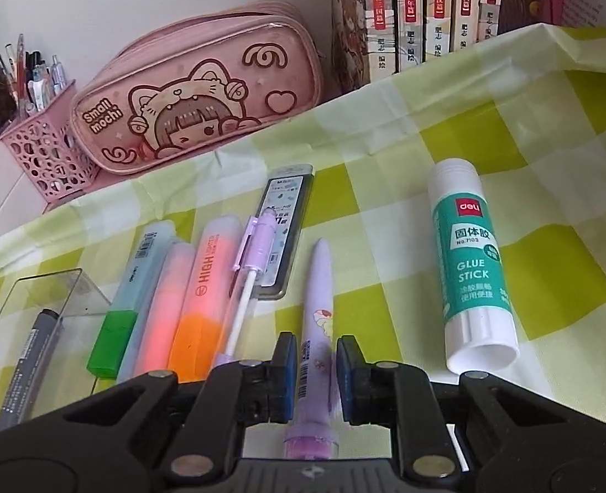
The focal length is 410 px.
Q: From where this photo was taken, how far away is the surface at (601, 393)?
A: 126 millimetres
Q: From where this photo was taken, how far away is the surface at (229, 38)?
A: 287 millimetres
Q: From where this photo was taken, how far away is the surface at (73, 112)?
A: 310 millimetres
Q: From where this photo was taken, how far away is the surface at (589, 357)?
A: 137 millimetres
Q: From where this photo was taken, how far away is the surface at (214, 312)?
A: 206 millimetres
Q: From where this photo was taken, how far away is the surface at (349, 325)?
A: 191 millimetres
